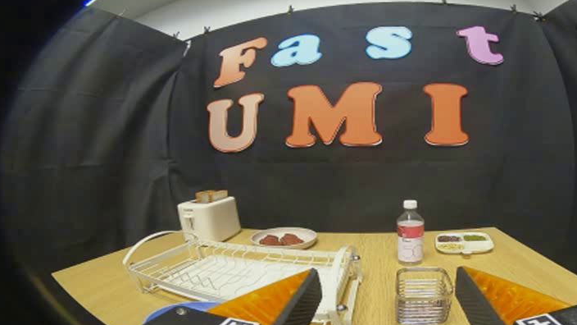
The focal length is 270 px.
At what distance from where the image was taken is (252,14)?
1.230m

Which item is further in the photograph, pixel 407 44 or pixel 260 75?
pixel 260 75

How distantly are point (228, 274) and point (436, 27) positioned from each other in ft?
3.660

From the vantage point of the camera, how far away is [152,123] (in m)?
1.141

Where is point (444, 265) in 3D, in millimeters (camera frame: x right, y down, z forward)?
(331, 265, 478)

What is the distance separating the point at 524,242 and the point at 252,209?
1025mm

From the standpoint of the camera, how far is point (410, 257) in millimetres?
501

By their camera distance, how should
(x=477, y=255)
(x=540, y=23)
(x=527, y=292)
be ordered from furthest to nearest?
(x=540, y=23) → (x=477, y=255) → (x=527, y=292)

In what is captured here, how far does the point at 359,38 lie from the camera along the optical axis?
0.892 meters

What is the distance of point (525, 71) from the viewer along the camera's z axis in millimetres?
640

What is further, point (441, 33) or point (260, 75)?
point (260, 75)

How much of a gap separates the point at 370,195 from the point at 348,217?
0.369 feet

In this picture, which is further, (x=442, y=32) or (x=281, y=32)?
(x=281, y=32)

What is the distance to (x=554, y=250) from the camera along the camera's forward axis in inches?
21.84

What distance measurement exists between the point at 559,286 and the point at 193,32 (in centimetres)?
194.3

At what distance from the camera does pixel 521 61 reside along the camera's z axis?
64.7cm

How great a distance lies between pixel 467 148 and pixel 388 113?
0.983 feet

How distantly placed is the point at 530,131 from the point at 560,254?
1.860ft

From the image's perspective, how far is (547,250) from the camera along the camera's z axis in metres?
0.569

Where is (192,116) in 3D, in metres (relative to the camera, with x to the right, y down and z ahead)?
(-0.447, -0.232, 1.148)

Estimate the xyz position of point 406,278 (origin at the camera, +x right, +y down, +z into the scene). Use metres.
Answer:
(0.168, 0.205, 0.345)

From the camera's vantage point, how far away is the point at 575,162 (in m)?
0.528

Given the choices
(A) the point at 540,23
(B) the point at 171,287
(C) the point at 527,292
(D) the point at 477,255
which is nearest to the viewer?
(C) the point at 527,292
